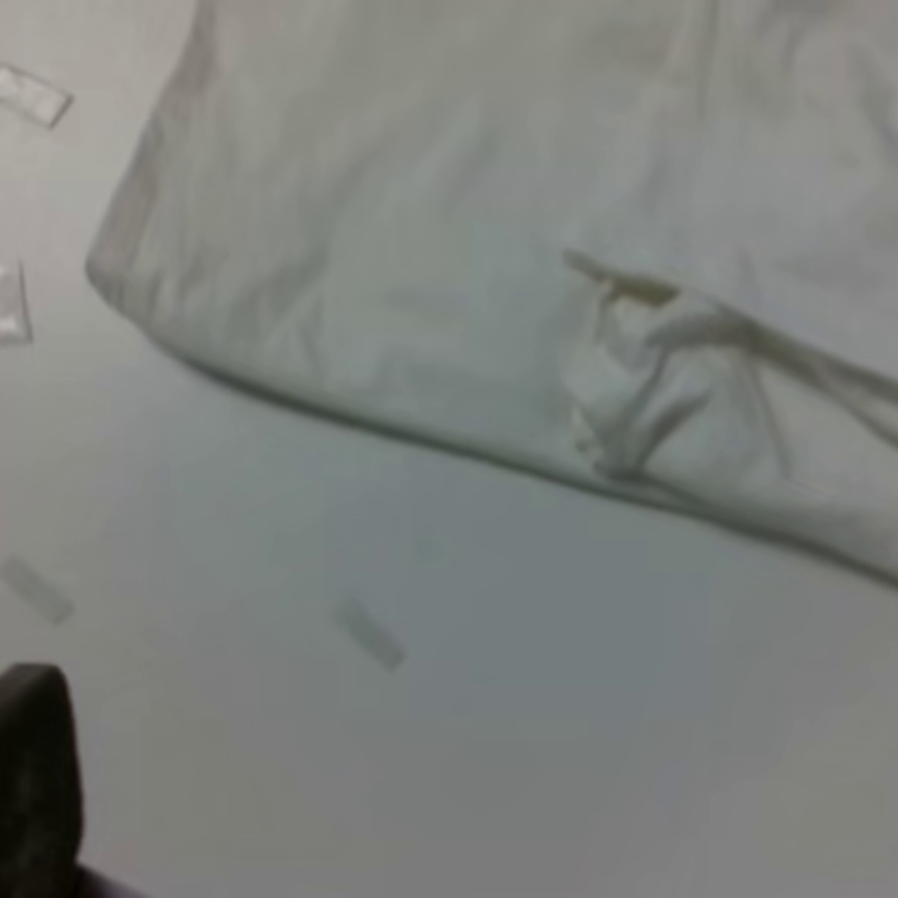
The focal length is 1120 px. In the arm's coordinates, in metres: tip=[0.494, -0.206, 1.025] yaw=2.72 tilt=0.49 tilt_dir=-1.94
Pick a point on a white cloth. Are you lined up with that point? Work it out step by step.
White cloth: at (354, 188)
Where the gripper would land: (501, 616)
Error right in the image ≈ -0.051 m
Error up in the image ≈ 0.156 m
Image right, in the arm's axes = (cos(yaw), sin(yaw)) = (cos(2.72), sin(2.72)) = (-0.912, 0.409)
Image up, in the arm's axes = (-sin(yaw), cos(yaw)) = (-0.409, -0.912)
Move = error right * image right + error up * image up = -0.051 * (-0.912, 0.409) + 0.156 * (-0.409, -0.912) = (-0.017, -0.163) m
New position = tip + move = (0.494, -0.206) + (-0.017, -0.163) = (0.477, -0.369) m
Length of the move = sqrt((-0.017)^2 + (-0.163)^2) = 0.164 m
Lined up (within 0.02 m)? 0.164 >= 0.02, so no
